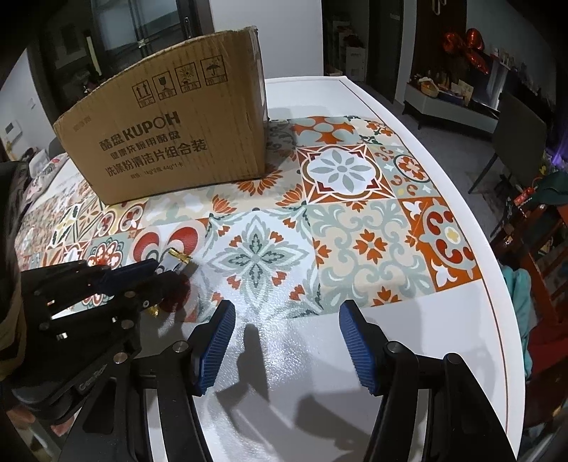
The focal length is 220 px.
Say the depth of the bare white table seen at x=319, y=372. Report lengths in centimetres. Around 12.1 cm.
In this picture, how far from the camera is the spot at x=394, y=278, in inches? Around 5.9 in.
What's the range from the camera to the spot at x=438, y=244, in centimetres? Around 16.2 cm.
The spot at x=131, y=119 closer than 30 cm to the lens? Yes.
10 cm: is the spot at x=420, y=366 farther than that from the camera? No.
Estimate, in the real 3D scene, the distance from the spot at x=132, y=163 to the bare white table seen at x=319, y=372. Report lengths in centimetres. Around 25.3 cm.
